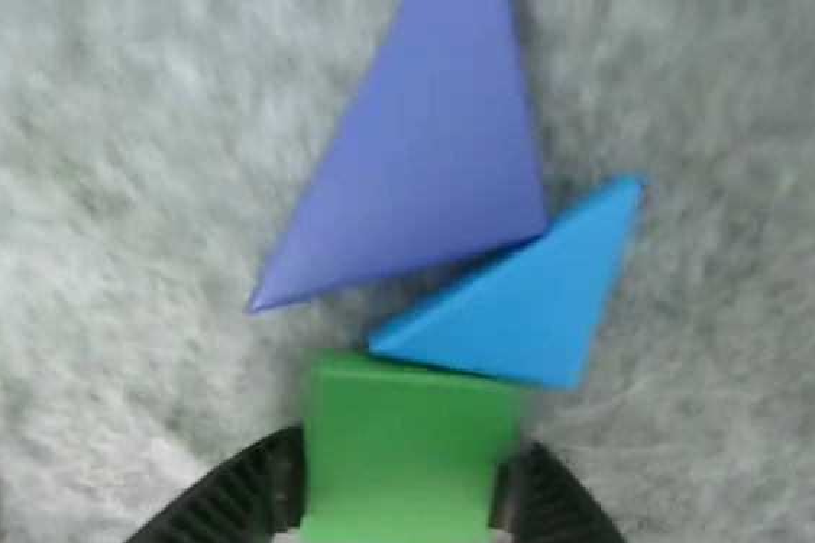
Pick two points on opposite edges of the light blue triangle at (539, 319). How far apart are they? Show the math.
True size ≈ 2.5 cm
Opposite edges: (500, 257), (577, 379)
Size in the image = √((577 - 500)² + (379 - 257)²) = 144 px
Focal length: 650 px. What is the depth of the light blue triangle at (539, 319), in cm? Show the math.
Depth = focal length · true size / size in the image = 650 · 2.5 / 144 = 11.3 cm
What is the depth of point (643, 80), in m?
0.10
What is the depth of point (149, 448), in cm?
12.1
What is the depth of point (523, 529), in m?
0.10
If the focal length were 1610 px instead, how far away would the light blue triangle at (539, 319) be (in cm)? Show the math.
Depth = focal length · true size / size in the image = 1610 · 2.5 / 144 = 28.0 cm
